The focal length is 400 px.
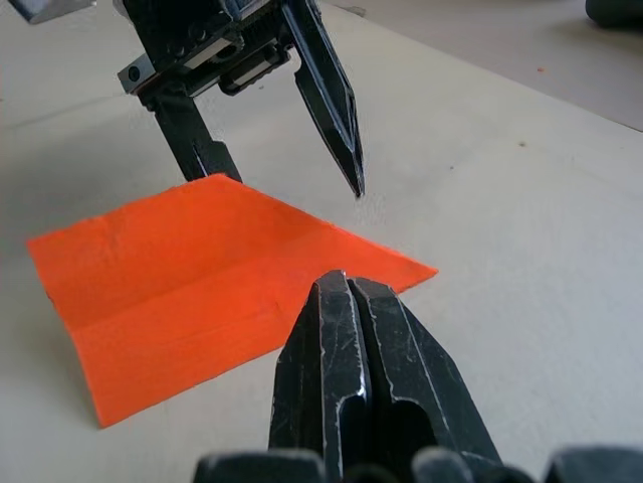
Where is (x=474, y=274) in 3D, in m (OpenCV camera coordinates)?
(0.068, 0.015, 0.174)

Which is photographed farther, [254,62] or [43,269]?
[254,62]

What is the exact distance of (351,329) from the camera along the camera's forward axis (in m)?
0.07

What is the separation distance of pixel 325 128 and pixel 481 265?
93mm

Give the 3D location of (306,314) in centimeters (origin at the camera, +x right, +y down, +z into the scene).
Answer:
(-0.3, 1.4, 7.6)

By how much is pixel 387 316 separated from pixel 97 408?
0.406 ft

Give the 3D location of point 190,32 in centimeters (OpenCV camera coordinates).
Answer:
(-5.0, -7.8, 14.7)

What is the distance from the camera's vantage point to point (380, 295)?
79 millimetres

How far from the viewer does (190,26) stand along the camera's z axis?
0.481 feet

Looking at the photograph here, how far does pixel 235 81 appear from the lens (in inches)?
6.96

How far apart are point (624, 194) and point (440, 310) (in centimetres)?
12.5

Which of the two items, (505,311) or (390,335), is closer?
(390,335)

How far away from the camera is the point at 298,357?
0.220ft

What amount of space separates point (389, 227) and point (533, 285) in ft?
0.22

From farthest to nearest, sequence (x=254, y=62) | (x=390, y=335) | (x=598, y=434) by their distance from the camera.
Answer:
(x=254, y=62) → (x=598, y=434) → (x=390, y=335)

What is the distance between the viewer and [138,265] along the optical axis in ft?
0.45

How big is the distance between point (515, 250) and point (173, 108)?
16.8 cm

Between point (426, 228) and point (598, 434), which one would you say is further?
point (426, 228)

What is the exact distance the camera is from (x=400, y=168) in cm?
22.1

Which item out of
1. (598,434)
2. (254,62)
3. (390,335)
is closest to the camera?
(390,335)

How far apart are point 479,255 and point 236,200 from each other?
0.371 feet

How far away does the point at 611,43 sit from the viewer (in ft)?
1.00

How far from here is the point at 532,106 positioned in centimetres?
25.5
